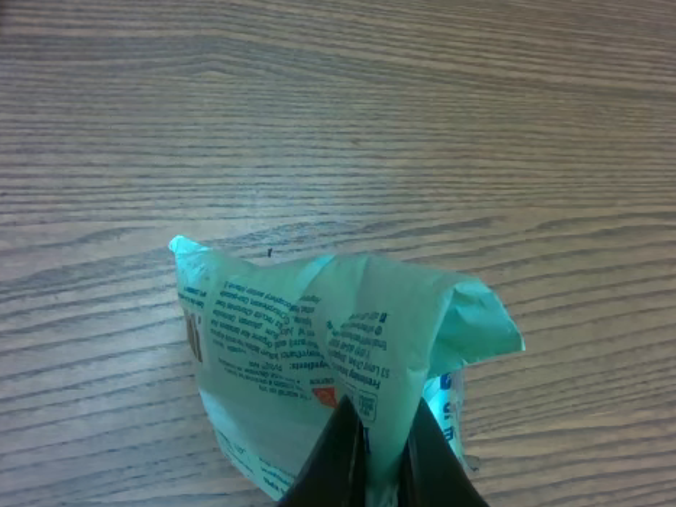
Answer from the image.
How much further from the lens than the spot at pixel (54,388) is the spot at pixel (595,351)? 4.6 cm.
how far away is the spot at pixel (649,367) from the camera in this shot 26.7 cm.
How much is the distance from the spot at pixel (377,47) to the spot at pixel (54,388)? 23.5 cm.
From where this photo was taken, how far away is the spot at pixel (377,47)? 26.7 cm.
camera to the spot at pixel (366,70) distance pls 26.4 cm.
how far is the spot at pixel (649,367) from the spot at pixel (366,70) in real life 24.4 cm.
